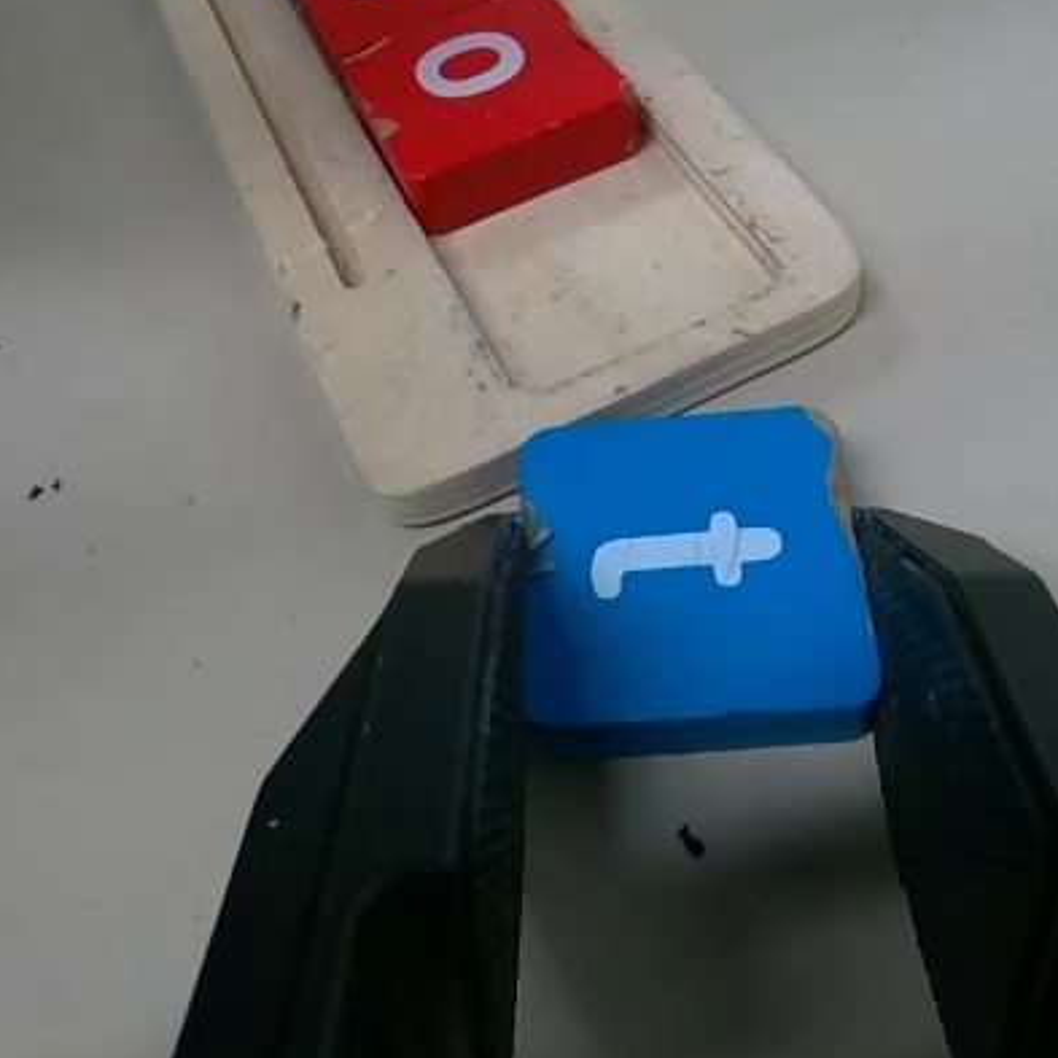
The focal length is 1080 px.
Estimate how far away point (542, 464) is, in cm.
10.0
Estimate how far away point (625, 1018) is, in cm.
8.2
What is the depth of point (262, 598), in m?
0.108
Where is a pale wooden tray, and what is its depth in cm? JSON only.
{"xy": [636, 292], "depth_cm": 12.3}
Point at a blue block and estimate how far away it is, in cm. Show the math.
Location: (695, 590)
Opposite edges: (683, 419), (707, 749)
Span in the image = √((707 - 683)² + (749 - 419)²) = 331 px
Actual span ≈ 3.0 cm
Depth = focal length · actual span / span in the image = 1080 · 3.0 / 331 = 9.8 cm
